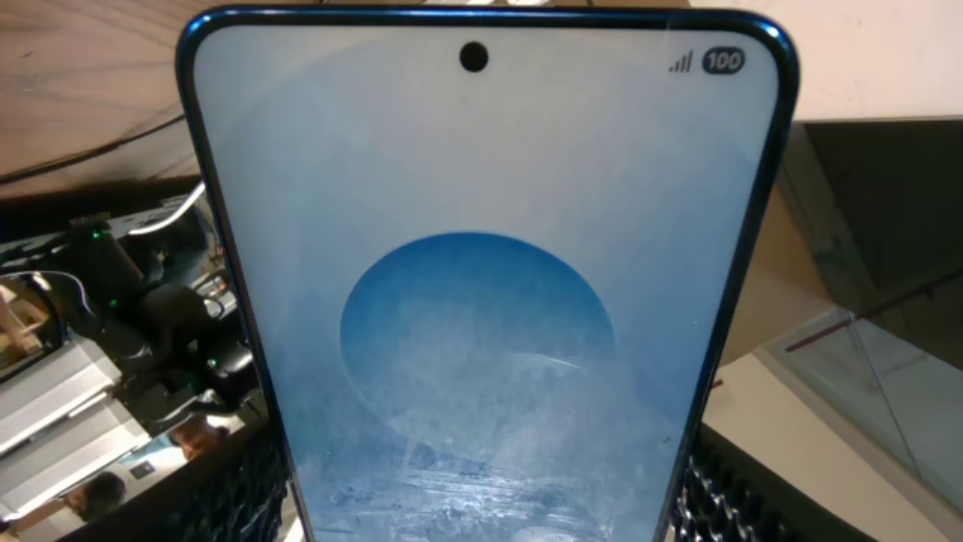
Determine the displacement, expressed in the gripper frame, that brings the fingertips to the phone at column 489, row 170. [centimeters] right: 0.2 centimetres, then up: 5.5 centimetres, then back: 0.5 centimetres
